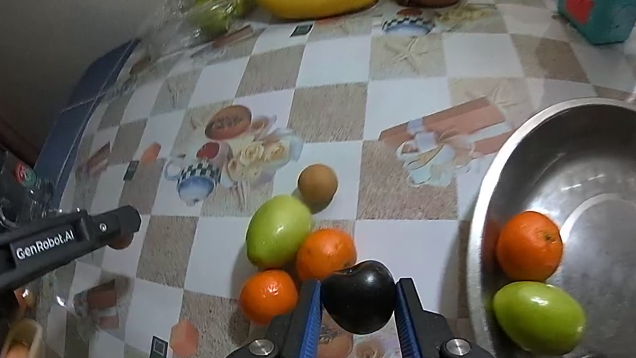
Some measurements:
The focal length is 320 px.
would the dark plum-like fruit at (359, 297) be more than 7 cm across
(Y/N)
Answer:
N
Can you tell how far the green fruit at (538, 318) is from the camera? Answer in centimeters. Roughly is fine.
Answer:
13 cm
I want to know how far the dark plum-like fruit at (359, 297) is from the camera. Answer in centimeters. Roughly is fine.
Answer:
11 cm
